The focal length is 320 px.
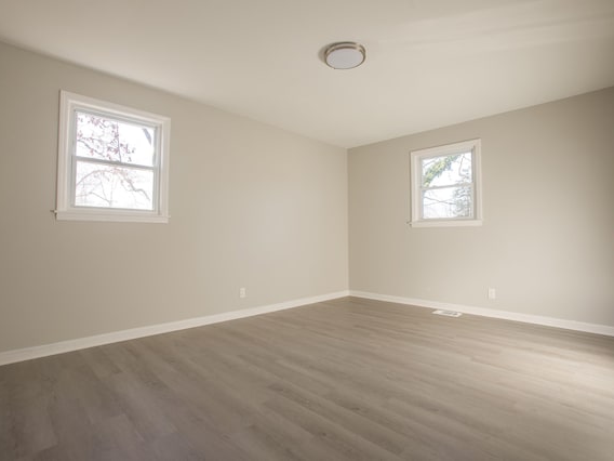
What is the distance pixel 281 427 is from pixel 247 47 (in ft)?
9.51

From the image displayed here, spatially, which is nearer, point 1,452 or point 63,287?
point 1,452

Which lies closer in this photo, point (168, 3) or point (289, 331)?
point (168, 3)

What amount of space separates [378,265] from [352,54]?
3541 mm

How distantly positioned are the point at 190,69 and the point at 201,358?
2.73m

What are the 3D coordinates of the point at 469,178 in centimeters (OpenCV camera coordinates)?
(232, -75, 467)

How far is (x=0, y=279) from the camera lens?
2608 millimetres

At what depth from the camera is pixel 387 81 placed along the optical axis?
3.45 m

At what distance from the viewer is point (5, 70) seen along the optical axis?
2674mm

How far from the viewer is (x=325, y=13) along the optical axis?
2410mm

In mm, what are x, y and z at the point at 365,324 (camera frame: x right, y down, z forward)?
(712, 1140, 3948)

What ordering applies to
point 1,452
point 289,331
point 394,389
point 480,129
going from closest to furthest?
point 1,452, point 394,389, point 289,331, point 480,129

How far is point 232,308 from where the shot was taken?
4.19m

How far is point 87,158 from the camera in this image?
3099 millimetres

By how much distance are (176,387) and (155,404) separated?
0.75 ft

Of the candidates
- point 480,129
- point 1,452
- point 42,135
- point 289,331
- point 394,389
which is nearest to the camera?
point 1,452

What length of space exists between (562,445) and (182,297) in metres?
3.43

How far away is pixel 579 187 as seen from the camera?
12.4ft

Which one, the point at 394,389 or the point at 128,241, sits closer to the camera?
the point at 394,389

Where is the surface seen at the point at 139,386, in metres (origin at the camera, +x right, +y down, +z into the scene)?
(-1.17, 1.09, 2.23)

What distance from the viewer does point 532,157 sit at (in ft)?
13.4

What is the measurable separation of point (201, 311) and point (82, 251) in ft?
4.70

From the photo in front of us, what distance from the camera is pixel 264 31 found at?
103 inches
